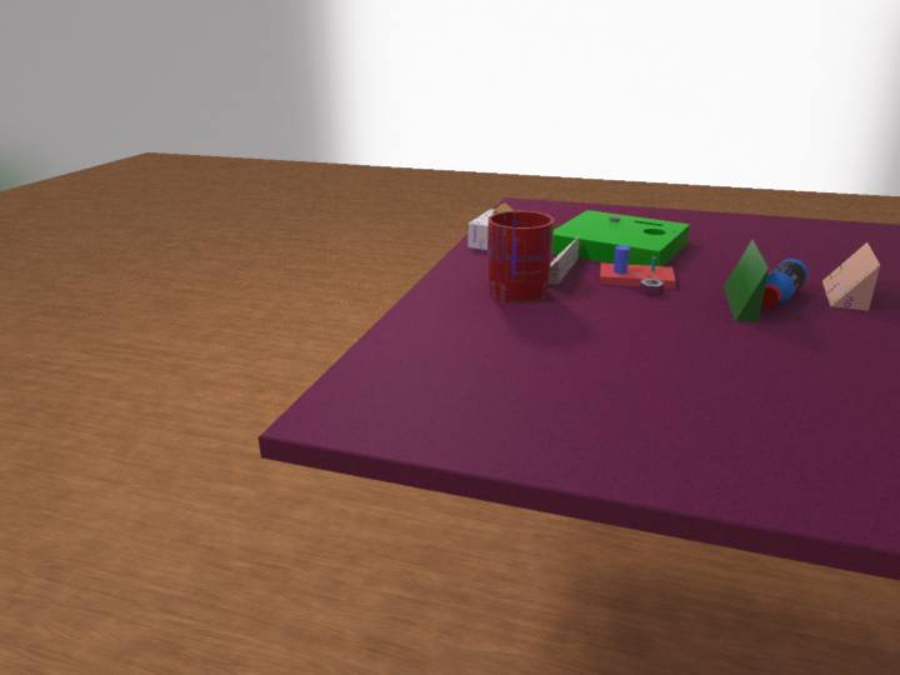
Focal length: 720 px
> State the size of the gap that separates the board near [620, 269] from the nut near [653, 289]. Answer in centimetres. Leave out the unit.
0.8
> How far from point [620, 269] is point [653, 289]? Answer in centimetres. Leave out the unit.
7.7
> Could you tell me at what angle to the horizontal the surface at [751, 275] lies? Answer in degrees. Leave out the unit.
69
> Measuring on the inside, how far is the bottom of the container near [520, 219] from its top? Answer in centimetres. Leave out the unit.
11.8
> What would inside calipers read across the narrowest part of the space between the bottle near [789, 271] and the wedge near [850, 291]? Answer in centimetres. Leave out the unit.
3.6
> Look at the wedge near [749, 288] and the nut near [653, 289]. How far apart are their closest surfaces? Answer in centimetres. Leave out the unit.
9.7
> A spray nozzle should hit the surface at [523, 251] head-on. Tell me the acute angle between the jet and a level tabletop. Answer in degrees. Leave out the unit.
2
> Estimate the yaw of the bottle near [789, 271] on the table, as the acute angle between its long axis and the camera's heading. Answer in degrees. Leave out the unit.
38
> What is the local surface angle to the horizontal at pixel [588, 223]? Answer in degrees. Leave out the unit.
0
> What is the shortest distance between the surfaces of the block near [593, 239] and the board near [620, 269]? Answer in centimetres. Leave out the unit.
1.1
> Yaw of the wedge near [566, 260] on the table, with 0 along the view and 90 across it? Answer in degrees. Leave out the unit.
23
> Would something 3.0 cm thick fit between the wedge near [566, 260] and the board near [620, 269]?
Yes
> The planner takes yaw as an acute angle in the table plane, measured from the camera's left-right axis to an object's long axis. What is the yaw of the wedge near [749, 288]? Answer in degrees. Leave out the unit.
77
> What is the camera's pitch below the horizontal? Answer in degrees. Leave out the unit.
25
